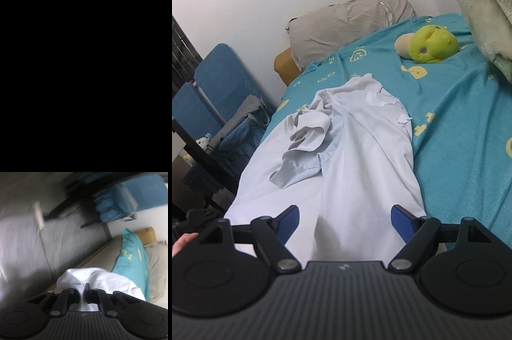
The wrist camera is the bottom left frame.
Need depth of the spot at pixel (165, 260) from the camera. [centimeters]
around 70.5 centimeters
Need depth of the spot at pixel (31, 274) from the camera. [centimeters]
around 41.1 centimeters
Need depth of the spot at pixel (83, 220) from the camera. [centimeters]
around 81.5 centimeters
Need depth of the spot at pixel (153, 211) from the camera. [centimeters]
around 72.7 centimeters
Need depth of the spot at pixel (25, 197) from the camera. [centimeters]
around 41.1 centimeters
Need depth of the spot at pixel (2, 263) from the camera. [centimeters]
around 30.1 centimeters
